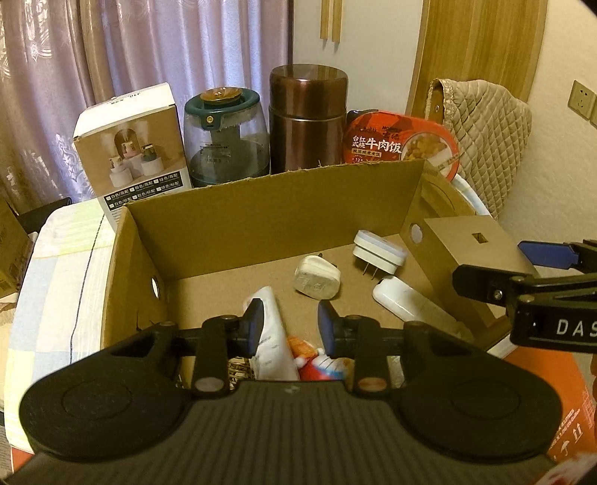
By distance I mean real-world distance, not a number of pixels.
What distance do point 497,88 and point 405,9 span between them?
0.276 metres

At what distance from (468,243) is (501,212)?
76.6 cm

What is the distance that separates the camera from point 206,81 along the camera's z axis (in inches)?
40.31

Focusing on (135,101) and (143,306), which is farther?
(135,101)

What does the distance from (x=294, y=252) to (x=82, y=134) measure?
29.6 cm

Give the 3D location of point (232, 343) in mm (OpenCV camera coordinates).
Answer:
(-23, 41, 100)

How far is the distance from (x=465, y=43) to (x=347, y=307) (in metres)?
0.566

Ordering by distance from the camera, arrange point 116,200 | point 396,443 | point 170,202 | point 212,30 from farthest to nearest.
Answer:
1. point 212,30
2. point 116,200
3. point 170,202
4. point 396,443

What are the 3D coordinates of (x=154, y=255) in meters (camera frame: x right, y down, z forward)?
(-0.148, 0.020, 0.277)

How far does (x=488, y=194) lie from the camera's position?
63.2cm

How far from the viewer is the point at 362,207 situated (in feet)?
1.037

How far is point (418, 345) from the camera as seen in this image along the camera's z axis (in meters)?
0.076

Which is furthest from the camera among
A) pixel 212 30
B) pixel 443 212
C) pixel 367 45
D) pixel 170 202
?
pixel 212 30

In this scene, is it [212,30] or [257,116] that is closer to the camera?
[257,116]

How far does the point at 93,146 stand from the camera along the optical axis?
24.6 centimetres

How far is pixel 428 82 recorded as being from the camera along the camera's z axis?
0.438 meters

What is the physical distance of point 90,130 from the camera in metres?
0.237

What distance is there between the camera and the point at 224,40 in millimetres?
895

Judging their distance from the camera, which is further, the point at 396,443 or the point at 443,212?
the point at 443,212

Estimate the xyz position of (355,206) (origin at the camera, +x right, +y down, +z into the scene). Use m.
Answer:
(0.074, -0.035, 0.313)

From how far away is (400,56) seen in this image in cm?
45.0

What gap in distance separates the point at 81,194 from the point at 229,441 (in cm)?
159.5

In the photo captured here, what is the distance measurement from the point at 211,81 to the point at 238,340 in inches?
47.50
